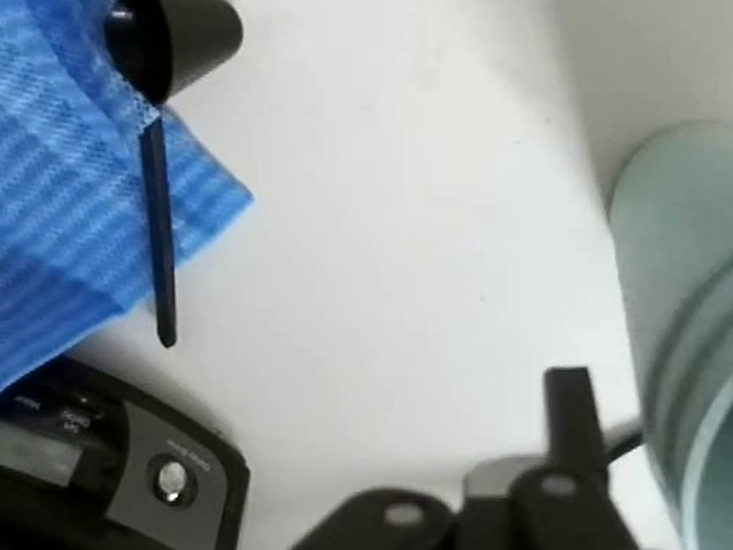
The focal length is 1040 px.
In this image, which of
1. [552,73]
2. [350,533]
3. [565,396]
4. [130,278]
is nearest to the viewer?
[350,533]

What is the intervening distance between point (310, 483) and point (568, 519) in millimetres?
256

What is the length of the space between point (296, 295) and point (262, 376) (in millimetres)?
32

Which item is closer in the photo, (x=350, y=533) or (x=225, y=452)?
(x=350, y=533)

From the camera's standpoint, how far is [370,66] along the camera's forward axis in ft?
1.013

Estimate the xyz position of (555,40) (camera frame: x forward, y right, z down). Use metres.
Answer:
(0.303, 0.056, -0.069)

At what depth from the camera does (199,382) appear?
0.350 metres

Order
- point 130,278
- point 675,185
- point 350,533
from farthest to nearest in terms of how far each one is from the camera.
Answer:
1. point 130,278
2. point 675,185
3. point 350,533

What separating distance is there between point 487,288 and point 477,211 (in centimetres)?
2.6

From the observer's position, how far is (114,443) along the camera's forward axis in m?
0.331

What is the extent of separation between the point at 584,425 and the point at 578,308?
19.6 centimetres

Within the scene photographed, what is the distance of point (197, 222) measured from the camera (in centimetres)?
32.2

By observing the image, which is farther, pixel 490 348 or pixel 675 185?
pixel 490 348

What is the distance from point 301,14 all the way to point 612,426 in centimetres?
17.0

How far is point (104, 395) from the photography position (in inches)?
13.27

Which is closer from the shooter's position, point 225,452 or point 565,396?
point 565,396

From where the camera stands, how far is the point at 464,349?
1.124 feet

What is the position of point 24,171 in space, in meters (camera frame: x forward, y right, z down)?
(0.315, -0.096, -0.029)

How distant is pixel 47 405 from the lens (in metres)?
0.327

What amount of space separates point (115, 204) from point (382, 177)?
0.078 m

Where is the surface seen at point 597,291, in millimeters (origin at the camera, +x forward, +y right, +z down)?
(333, 75, 5)

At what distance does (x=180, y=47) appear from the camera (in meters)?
0.276

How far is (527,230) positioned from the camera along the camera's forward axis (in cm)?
32.6
